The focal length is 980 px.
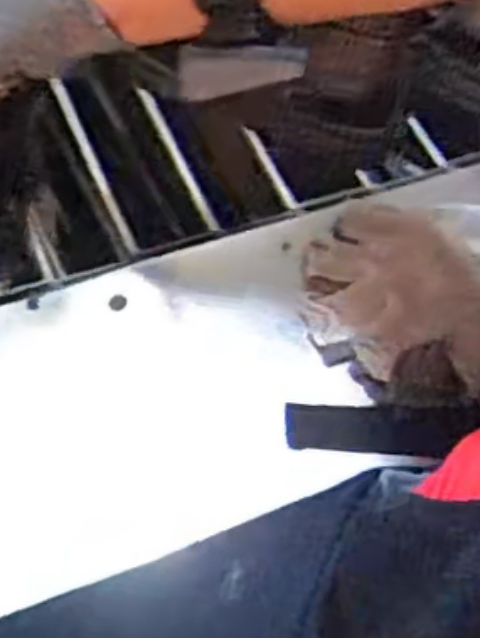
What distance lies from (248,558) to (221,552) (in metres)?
0.02

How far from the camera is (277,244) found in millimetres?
689

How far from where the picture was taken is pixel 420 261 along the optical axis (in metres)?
0.68

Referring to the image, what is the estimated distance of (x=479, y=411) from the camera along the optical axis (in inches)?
24.87

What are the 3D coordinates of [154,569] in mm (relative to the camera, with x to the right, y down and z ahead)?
(-46, 135, 514)

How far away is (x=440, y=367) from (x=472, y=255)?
9.4cm

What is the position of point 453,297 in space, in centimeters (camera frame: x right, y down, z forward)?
(13.6, -1.1, 66.5)

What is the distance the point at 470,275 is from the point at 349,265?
0.08m

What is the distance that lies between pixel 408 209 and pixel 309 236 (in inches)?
2.91

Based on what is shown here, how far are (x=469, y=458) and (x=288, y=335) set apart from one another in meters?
0.20

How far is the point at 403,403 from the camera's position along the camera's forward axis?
62.7 centimetres

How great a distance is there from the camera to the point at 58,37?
1.965ft

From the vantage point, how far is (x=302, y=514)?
534mm

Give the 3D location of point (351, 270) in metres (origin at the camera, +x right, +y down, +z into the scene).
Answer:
(0.071, -0.030, 0.668)

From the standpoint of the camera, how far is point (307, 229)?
0.69 meters

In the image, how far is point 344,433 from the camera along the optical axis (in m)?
0.61

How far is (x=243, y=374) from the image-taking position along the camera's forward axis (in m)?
0.65

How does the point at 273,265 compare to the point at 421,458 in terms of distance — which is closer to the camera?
the point at 421,458

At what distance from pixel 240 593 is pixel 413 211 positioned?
328mm
